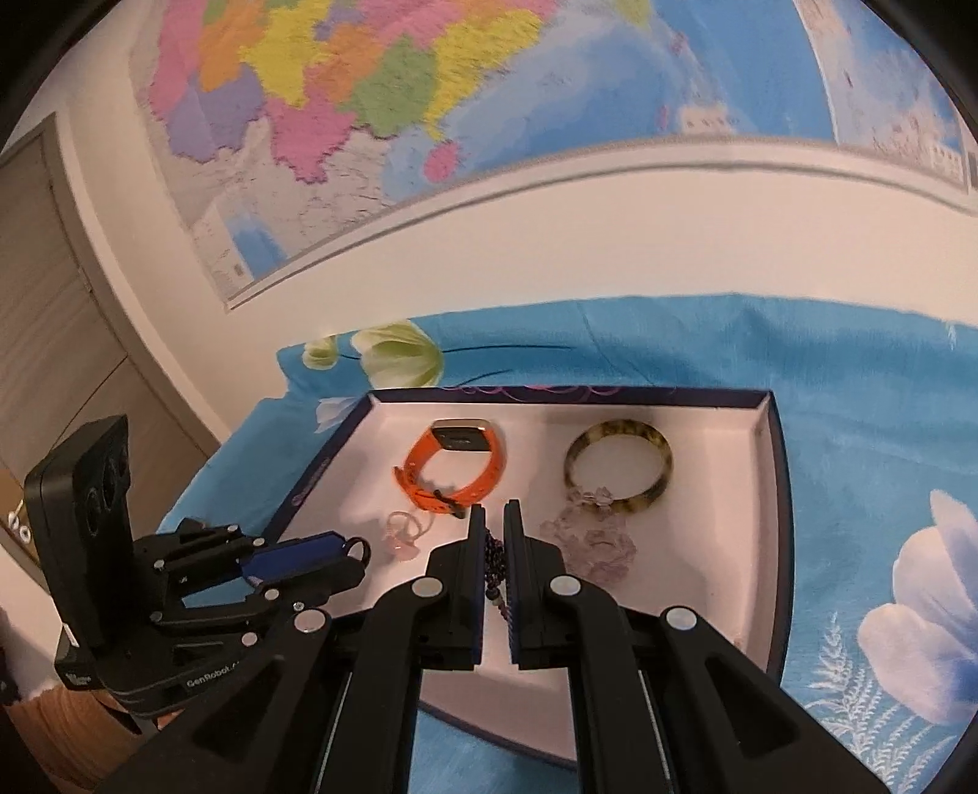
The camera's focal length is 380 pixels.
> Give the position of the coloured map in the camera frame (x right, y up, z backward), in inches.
(-9.3, 11.6, -9.8)
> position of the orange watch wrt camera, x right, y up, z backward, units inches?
(-1.2, -0.3, -9.7)
